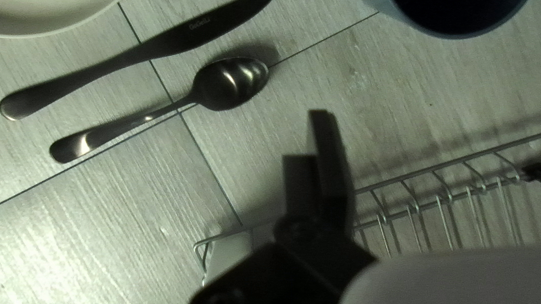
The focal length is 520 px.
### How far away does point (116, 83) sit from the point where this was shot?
It's 43.0cm away.

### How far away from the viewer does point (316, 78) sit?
I'd estimate 43.2cm.

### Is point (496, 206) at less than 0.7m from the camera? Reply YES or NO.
YES

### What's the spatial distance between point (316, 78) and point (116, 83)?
Close to 16.3cm.

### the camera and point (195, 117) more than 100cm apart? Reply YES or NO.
NO

